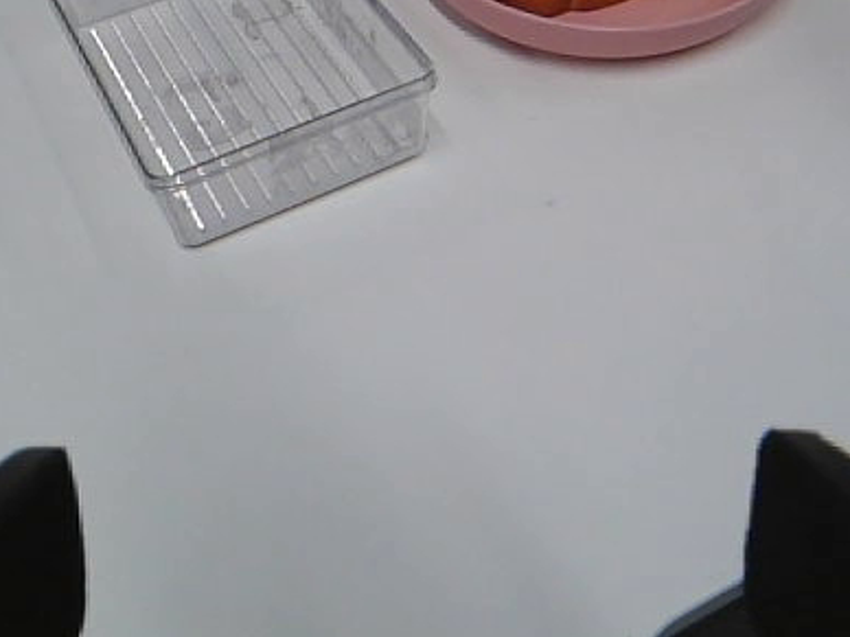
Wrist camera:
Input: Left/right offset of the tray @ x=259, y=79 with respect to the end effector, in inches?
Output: 2.7 inches left
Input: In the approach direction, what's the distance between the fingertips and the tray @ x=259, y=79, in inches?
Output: 16.9 inches
